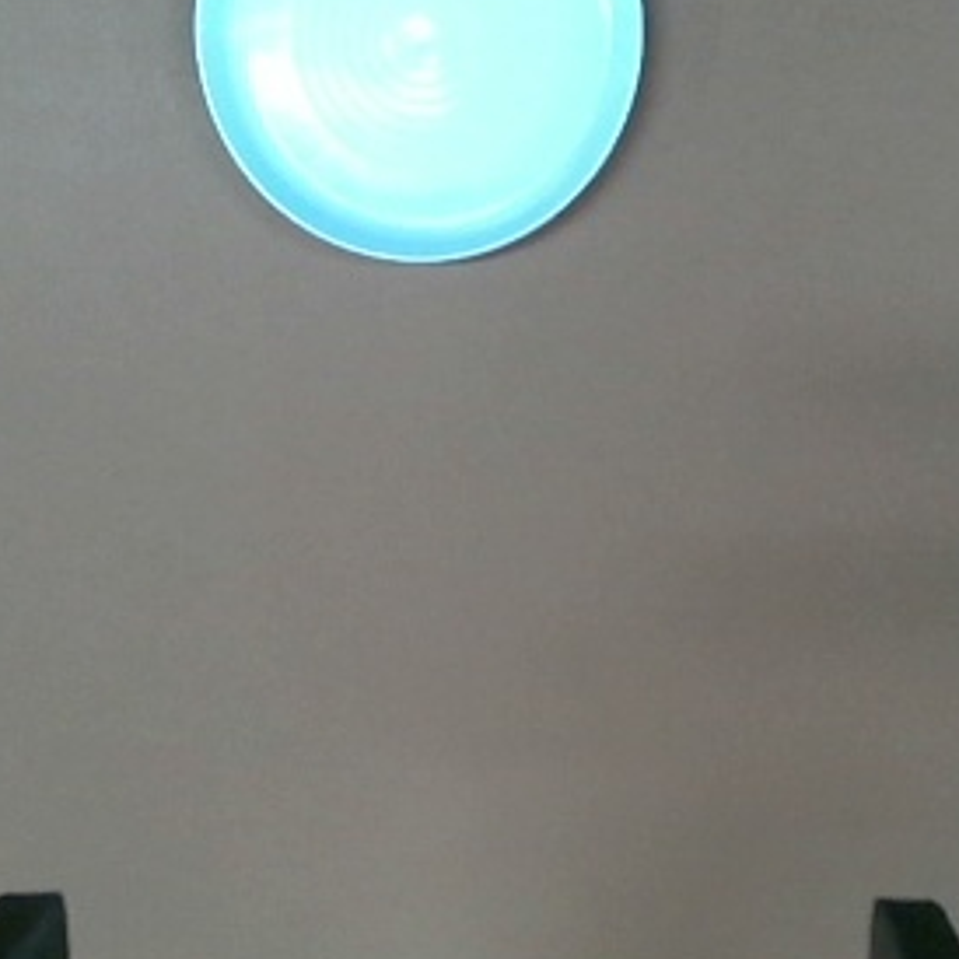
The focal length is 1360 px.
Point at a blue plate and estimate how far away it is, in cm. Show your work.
Position in the image: (421, 1)
Opposite edges: (197, 29), (642, 29)
Span in the image = 642 - 197 = 445 px
Real span ≈ 18.4 cm
Distance = focal length · real span / span in the image = 1360 · 18.4 / 445 = 56.2 cm
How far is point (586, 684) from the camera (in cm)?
62.4
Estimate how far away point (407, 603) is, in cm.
62.0
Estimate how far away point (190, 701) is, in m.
0.633
